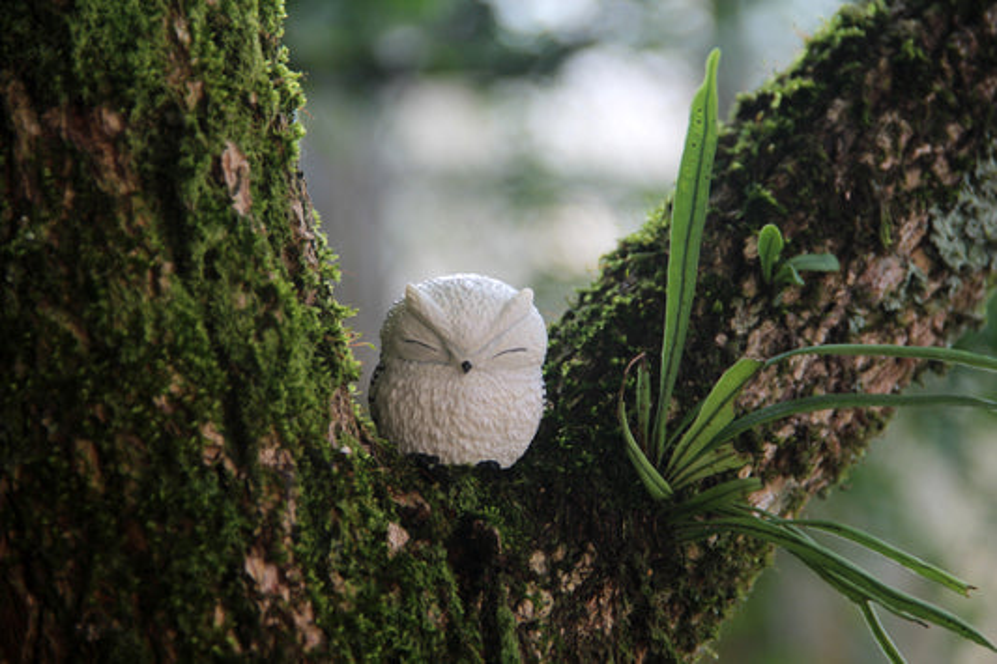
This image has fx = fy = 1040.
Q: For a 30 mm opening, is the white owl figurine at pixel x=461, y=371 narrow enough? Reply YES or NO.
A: NO.
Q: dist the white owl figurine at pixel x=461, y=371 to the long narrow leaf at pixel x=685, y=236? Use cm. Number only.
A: 7.2
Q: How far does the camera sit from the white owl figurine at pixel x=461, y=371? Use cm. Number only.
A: 29.3
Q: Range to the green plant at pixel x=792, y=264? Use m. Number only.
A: 0.300
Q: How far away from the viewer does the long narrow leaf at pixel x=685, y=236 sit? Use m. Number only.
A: 0.287
